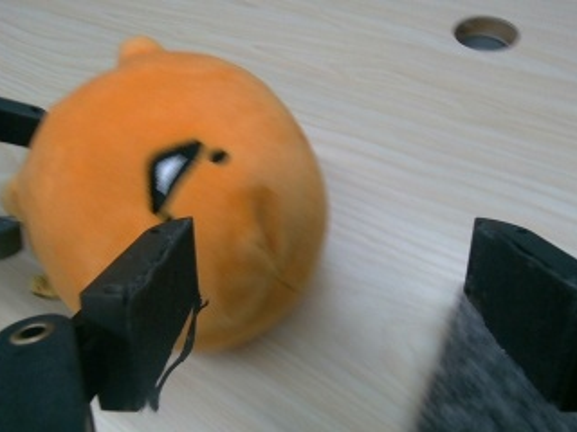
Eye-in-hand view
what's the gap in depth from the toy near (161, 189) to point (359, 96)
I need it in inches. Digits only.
6.7
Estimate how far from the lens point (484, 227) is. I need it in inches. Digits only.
3.6
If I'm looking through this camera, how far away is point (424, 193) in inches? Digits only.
9.1
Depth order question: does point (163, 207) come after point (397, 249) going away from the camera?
nope
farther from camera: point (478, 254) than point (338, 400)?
nope
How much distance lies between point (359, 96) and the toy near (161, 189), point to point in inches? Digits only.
8.2
